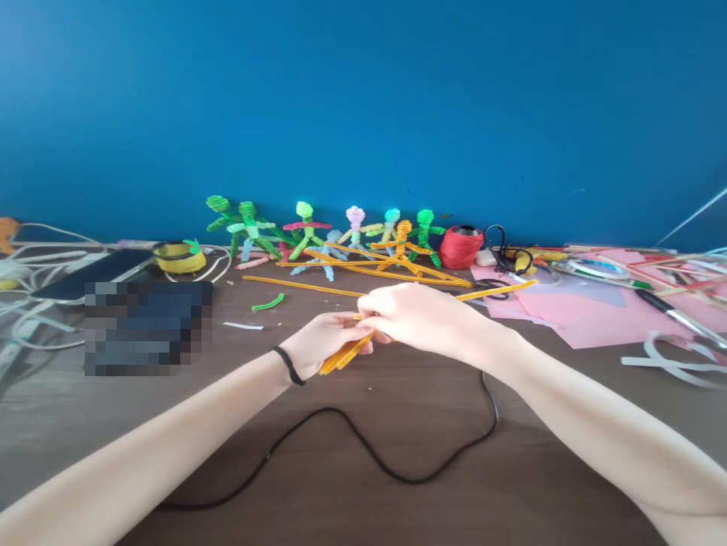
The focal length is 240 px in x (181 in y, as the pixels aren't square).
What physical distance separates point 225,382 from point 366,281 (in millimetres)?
266

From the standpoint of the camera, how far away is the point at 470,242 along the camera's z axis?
39.5cm

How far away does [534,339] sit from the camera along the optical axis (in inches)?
12.23

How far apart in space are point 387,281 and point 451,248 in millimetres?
137

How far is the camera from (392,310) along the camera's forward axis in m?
0.179

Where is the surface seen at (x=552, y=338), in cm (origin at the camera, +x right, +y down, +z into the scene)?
(25.6, 11.8, 31.1)

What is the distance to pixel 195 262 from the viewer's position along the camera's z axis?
0.405 meters

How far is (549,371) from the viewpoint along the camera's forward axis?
15.6 cm

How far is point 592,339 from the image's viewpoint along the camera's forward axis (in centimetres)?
30.6

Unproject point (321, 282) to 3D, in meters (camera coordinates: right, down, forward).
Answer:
(-0.069, 0.021, 0.409)

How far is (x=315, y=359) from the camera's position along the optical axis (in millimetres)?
217

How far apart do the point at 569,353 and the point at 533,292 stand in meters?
0.130

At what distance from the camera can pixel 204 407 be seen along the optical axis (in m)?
0.181

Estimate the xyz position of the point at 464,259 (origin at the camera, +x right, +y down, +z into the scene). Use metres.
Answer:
(0.183, -0.032, 0.426)

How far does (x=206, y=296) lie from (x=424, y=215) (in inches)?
15.01

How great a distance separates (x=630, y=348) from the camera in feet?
0.981
